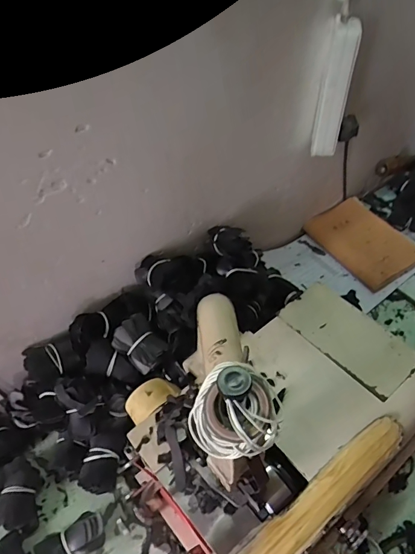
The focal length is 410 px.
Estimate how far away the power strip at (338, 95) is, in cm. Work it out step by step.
Edge pixels: (351, 16), (319, 156)
Real size ≈ 20.3 cm
Size in pixels = √((351 − 319)² + (156 − 16)²) = 144 px
Distance = focal length × real size / size in pixels = 410 × 20.3 / 144 = 57.8 cm
